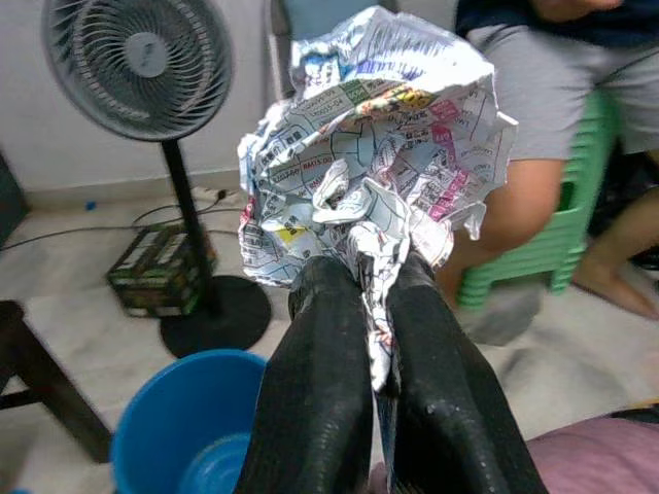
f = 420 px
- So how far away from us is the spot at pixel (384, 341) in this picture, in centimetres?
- 6.9 cm, roughly.
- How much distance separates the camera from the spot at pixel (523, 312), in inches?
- Roughly 41.8 in.
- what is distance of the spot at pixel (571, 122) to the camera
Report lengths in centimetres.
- The depth is 68.8 cm.
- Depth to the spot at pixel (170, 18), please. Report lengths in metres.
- Roughly 0.600 m from the viewpoint.
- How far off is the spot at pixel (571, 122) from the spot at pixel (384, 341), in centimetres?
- ~76.2 cm
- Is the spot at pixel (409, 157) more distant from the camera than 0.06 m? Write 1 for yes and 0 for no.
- 1
